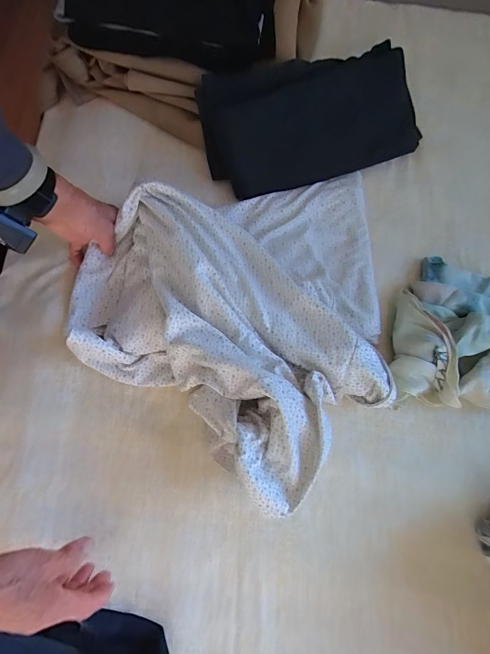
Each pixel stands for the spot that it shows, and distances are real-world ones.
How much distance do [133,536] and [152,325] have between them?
0.919ft

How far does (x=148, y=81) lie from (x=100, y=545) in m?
0.688

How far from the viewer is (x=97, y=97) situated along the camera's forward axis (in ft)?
1.967

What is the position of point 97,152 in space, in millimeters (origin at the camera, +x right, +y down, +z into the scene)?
(-249, -293, 599)

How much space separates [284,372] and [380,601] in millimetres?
317

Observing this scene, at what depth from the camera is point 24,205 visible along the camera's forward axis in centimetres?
40.0

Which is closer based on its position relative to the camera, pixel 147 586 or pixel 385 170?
pixel 147 586

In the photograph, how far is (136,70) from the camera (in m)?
0.569

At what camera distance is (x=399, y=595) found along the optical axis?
45.9 cm

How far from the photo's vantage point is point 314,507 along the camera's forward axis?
488mm

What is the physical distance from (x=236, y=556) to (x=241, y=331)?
0.978 feet

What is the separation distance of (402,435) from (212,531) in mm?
292

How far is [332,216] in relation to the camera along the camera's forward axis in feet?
1.853

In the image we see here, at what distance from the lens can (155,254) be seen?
500 mm

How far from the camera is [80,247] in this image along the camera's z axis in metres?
0.537

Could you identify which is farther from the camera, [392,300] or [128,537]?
[392,300]

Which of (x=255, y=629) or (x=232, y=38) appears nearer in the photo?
(x=255, y=629)

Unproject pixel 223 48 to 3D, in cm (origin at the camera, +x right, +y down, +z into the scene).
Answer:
(-3.4, -44.2, 56.5)

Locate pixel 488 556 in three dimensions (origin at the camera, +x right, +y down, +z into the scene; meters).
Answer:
(0.310, 0.291, 0.453)

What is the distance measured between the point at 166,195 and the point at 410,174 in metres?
0.413

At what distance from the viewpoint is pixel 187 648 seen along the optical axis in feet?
1.449
